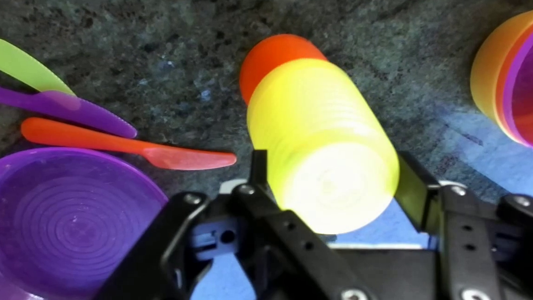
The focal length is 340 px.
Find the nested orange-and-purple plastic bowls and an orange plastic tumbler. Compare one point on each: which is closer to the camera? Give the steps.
Nested orange-and-purple plastic bowls: pixel (486, 72), depth ≈ 28.0 cm
Orange plastic tumbler: pixel (266, 56), depth ≈ 24.5 cm
Compare the depths: 24.5 < 28.0
Answer: orange plastic tumbler
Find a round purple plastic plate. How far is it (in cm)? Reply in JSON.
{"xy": [79, 225], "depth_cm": 30.9}
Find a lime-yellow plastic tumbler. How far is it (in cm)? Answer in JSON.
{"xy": [315, 114], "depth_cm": 15.4}
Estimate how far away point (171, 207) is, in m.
0.110
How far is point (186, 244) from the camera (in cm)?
9.8
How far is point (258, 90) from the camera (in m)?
0.199
